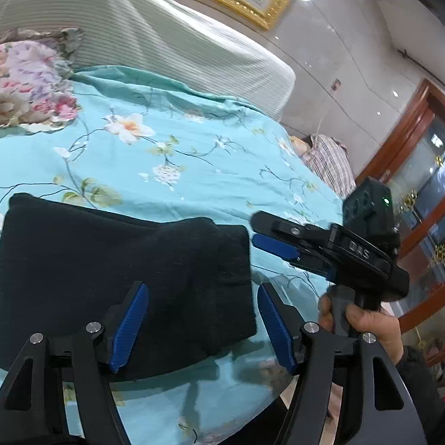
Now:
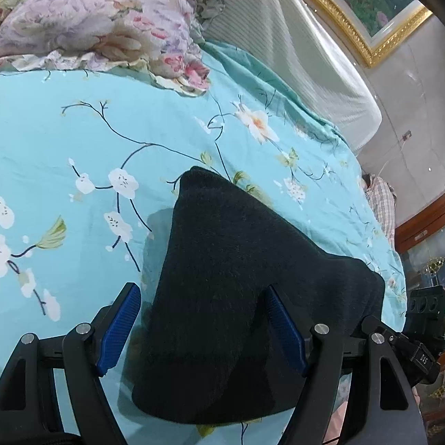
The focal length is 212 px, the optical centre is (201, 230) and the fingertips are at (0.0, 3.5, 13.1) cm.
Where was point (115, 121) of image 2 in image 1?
out of view
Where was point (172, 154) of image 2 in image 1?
[30, 187]
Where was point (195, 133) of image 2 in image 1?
[51, 162]
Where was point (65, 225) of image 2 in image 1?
out of view
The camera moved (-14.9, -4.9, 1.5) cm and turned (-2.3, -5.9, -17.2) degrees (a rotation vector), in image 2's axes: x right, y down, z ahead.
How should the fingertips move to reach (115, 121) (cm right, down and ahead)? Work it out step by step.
In image 1: out of view, so can't triangulate
Estimated depth: about 19.3 cm
Right of the camera: about -9.4 cm
Down from the camera: about -11.8 cm
From the fingertips = (right, down, depth) - fingertips = (-9.4, -11.8, 19.3) - (0.0, 3.5, 13.1) = (-9.4, -15.3, 6.2) cm
Would the fingertips close on that exact spot? no
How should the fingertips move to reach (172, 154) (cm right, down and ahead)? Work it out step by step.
In image 1: (30, 187)
Lens distortion: too large to triangulate
Estimated depth: about 21.6 cm
Right of the camera: about -3.2 cm
Down from the camera: about -8.1 cm
From the fingertips = (right, down, depth) - fingertips = (-3.2, -8.1, 21.6) - (0.0, 3.5, 13.1) = (-3.2, -11.6, 8.5) cm
Would the fingertips close on that exact spot? no
